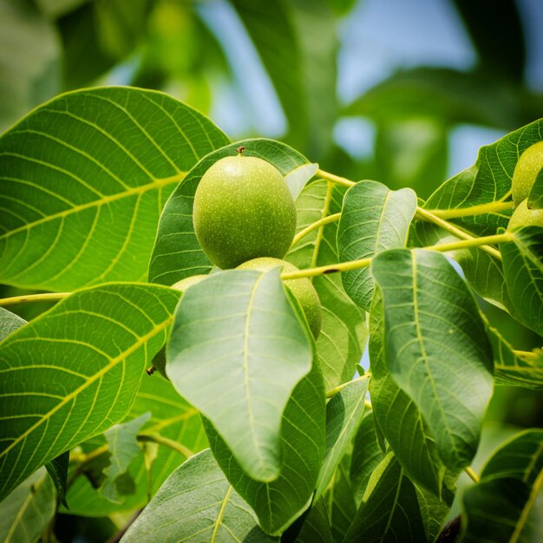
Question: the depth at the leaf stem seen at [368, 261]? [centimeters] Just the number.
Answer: 39.3

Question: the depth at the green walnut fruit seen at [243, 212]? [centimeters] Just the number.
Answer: 43.8

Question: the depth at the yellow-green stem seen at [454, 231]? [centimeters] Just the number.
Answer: 45.0

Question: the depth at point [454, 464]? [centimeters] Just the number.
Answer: 35.5

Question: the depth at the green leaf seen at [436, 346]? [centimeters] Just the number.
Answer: 36.6

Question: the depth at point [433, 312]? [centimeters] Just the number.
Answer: 37.3

